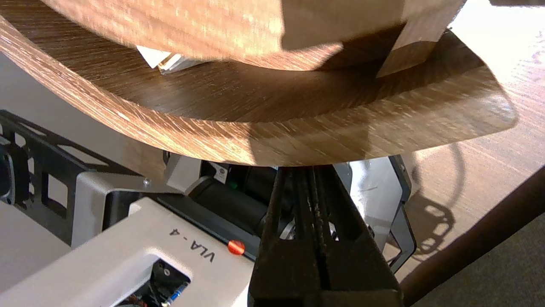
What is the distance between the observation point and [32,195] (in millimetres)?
425

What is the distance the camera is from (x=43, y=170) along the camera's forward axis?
401 mm

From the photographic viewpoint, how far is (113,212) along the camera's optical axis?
14.55 inches

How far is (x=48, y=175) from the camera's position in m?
0.41

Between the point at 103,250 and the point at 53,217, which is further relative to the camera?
the point at 53,217

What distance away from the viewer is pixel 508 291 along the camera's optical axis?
48.4 cm

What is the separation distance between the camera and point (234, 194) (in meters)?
0.49

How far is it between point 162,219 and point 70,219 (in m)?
0.15

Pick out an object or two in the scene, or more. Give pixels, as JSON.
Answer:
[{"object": "drawer", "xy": [255, 140]}]

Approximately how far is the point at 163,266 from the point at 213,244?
0.206 ft

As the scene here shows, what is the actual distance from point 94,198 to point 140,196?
56 mm

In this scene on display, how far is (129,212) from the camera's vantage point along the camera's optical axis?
0.36 m

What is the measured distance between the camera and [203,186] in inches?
19.00

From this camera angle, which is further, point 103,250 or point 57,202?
point 57,202

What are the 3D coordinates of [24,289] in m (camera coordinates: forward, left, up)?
(0.213, 0.197, -0.107)

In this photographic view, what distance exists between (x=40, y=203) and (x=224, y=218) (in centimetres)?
28.4

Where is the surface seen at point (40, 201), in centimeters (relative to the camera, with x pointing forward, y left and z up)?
(41.6, 36.1, -7.3)
